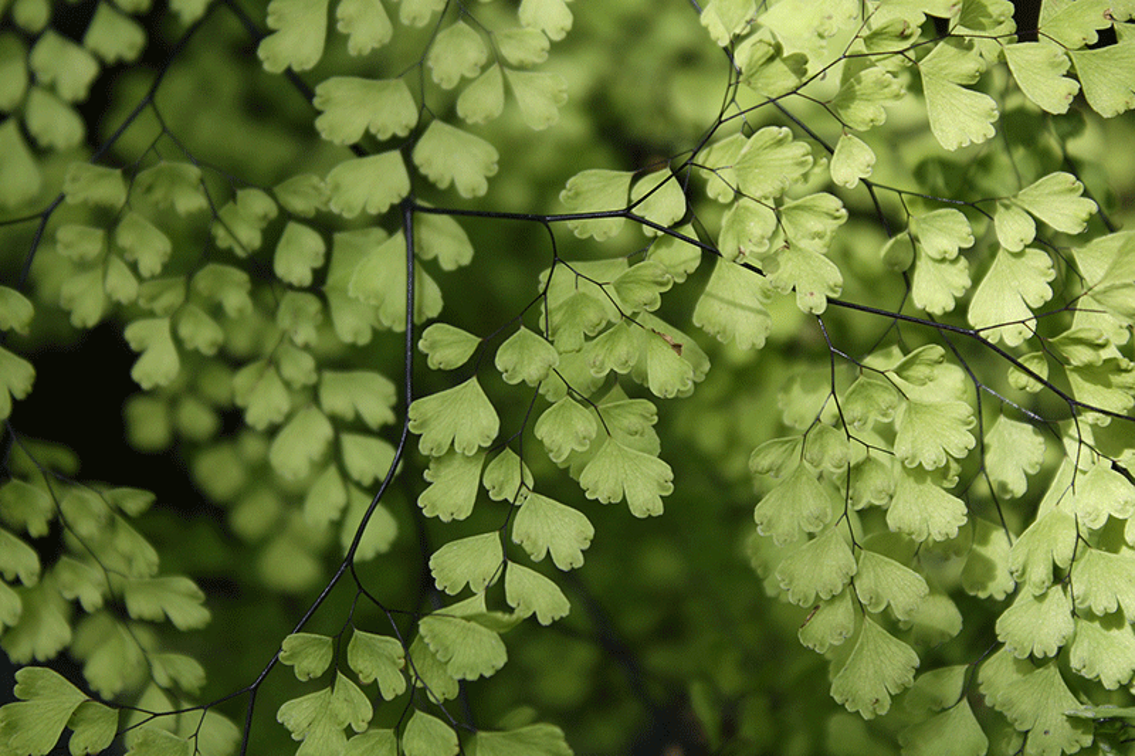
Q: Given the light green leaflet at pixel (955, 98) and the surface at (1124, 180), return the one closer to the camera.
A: Should be the light green leaflet at pixel (955, 98).
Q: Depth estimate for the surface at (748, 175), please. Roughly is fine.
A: Somewhere near 140 mm.
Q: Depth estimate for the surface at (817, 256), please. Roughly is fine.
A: Looks like 139 mm.
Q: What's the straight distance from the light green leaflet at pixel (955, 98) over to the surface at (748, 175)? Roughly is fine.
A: roughly 33 mm
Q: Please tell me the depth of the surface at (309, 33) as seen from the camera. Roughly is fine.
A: Roughly 158 mm.
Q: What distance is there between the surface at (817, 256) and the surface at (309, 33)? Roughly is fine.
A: Looks like 85 mm.
